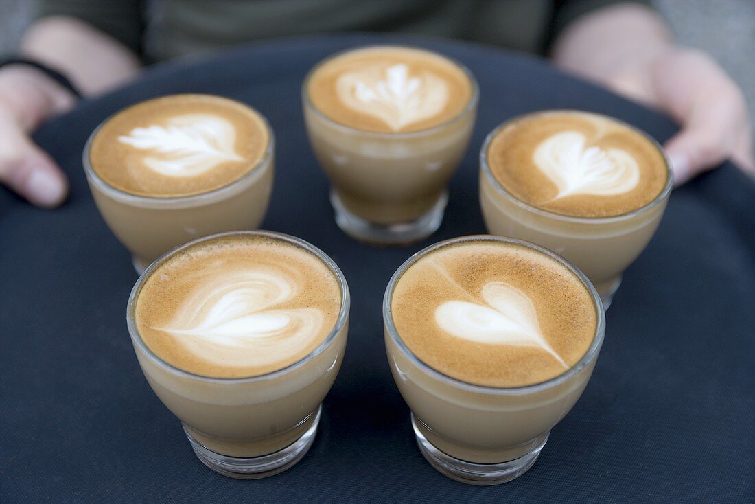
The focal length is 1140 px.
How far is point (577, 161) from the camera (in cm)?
51.9
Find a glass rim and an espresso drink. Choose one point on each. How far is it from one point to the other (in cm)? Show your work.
Glass rim: pixel (253, 378), depth ≈ 39.8 cm
Espresso drink: pixel (241, 345), depth ≈ 42.0 cm
Difference across the image ≈ 1.2 cm
Depth difference = 42.0 - 39.8 = 2.2 cm
Total distance = √(difference across the image² + depth difference²) = √(1.2² + 2.2²) = 2.5 cm
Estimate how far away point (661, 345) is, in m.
0.500
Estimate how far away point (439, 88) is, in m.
0.567
